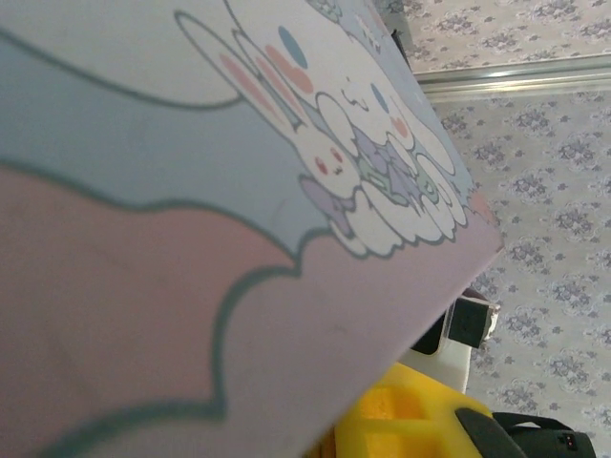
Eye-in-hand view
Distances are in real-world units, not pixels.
What's the straight distance from pixel (x=551, y=275) over to pixel (x=452, y=89)? 0.37 m
What's the z-distance of pixel (x=524, y=428) from the camera? 0.23 m
how about pixel (x=527, y=331), is it farther than 0.89 m from the camera
(Y/N) N
i need the depth for pixel (x=452, y=89) 0.69 m
Estimate the camera's range to pixel (x=534, y=275). 0.61 m
